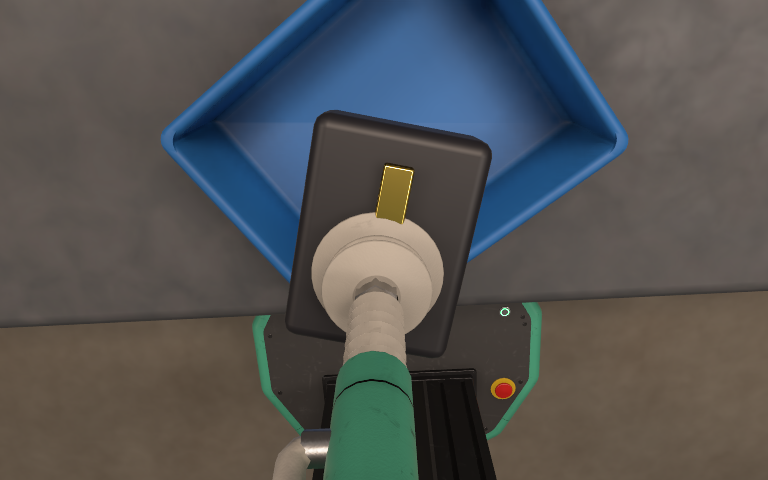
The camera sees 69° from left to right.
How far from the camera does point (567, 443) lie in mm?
1435

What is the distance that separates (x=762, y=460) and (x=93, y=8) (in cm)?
175.2

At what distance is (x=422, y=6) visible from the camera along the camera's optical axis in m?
0.38

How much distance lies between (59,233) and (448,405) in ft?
2.36

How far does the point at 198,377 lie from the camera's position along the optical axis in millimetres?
1368

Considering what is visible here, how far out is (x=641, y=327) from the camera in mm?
1319

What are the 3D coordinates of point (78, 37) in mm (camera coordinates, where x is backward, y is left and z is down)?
(-393, 215, -142)

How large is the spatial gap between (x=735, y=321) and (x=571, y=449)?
504 millimetres

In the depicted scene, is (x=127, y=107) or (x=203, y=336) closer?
(x=127, y=107)

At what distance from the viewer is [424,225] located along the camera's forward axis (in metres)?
0.19

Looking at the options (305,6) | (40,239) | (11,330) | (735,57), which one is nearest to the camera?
(305,6)

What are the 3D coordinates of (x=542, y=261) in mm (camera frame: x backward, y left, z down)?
(-452, -128, 17)

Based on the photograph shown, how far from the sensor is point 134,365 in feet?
4.45

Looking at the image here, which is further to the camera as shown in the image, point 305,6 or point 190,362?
point 190,362

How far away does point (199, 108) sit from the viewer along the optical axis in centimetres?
32.2

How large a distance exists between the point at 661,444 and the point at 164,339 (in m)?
1.27

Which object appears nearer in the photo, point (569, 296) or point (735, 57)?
point (735, 57)

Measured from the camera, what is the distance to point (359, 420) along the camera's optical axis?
108 mm

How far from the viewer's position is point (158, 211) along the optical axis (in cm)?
43.7

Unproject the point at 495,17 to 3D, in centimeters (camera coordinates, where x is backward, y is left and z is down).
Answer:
(-38.2, -7.6, -15.2)

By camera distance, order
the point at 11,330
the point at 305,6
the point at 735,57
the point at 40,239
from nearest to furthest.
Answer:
the point at 305,6, the point at 735,57, the point at 40,239, the point at 11,330

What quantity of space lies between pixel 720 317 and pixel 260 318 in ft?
3.45

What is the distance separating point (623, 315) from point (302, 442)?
4.380ft
